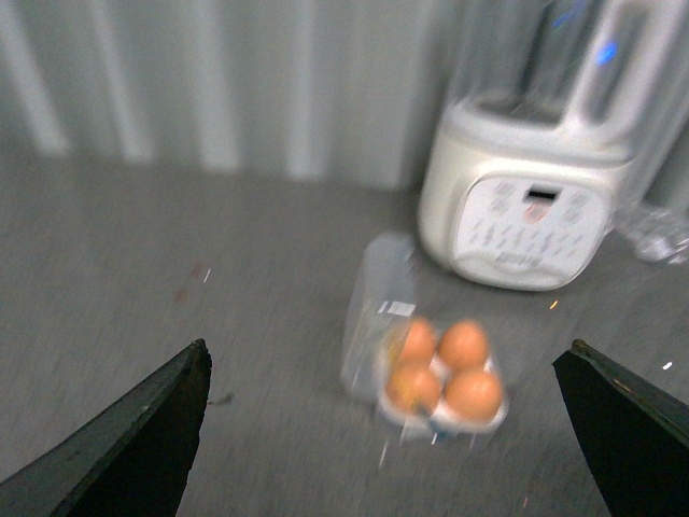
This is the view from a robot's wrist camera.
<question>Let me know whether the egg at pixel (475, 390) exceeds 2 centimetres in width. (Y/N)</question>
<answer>Y</answer>
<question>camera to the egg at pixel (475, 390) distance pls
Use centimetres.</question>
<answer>Roughly 31 centimetres</answer>
